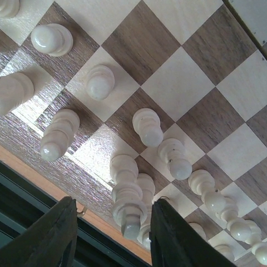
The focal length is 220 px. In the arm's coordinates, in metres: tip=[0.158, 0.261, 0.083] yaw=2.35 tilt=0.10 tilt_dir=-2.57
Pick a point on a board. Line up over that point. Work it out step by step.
Board: at (180, 83)
Where the gripper would land: (116, 206)
Gap right in the image ≈ 0.037 m
Gap up in the image ≈ 0.049 m
Image right, in the arm's axes = (cos(yaw), sin(yaw)) = (cos(2.35), sin(2.35)) = (-0.703, 0.711)
Image up, in the arm's axes = (-sin(yaw), cos(yaw)) = (-0.711, -0.703)
Move = gap right × image right + gap up × image up = 0.037 × (-0.703, 0.711) + 0.049 × (-0.711, -0.703) = (-0.061, -0.008) m
Target = tip + move = (0.158, 0.261) + (-0.061, -0.008) = (0.097, 0.253) m
Distance to move = √((-0.061)² + (-0.008)²) = 0.062 m
Lined up to begin with (within 0.02 m)? 0.062 ≥ 0.02, so no
